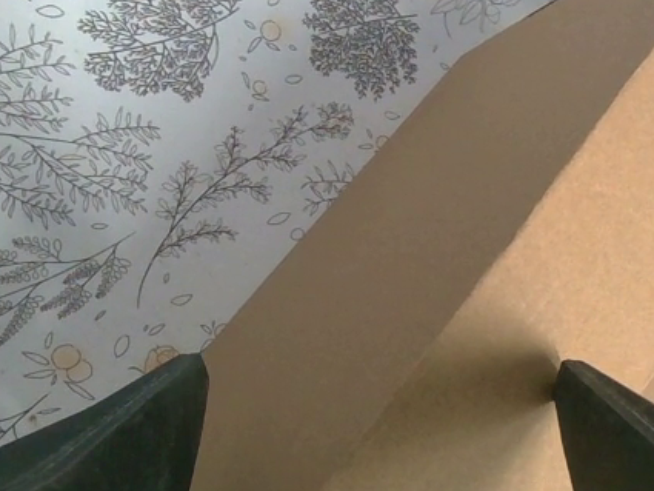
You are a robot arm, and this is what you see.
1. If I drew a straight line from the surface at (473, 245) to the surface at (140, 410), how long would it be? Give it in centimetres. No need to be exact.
roughly 8 centimetres
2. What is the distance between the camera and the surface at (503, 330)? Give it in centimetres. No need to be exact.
roughly 14 centimetres
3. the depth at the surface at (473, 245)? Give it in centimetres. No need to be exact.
roughly 15 centimetres
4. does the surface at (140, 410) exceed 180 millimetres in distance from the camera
nope
